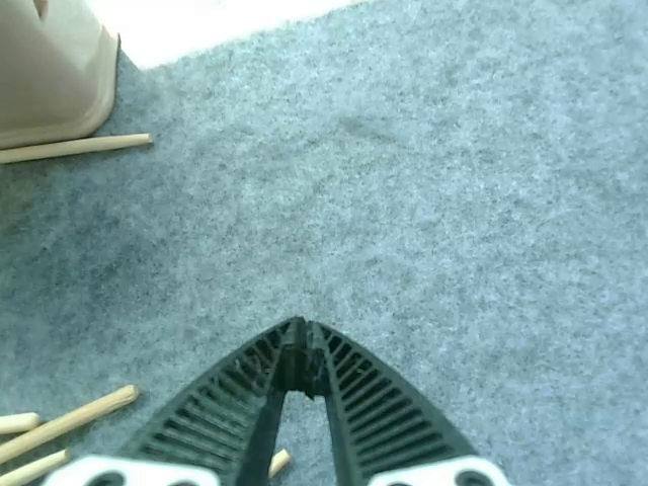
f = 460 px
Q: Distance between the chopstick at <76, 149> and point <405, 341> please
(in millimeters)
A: My estimate is 157 mm.
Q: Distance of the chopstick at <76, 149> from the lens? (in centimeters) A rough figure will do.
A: 19 cm, roughly.
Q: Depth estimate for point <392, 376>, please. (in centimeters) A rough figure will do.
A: That's 10 cm.
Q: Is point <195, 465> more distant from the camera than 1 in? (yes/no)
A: yes
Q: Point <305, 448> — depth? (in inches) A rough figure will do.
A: It's roughly 6 in from the lens.
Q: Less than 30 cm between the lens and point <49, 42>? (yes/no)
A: yes
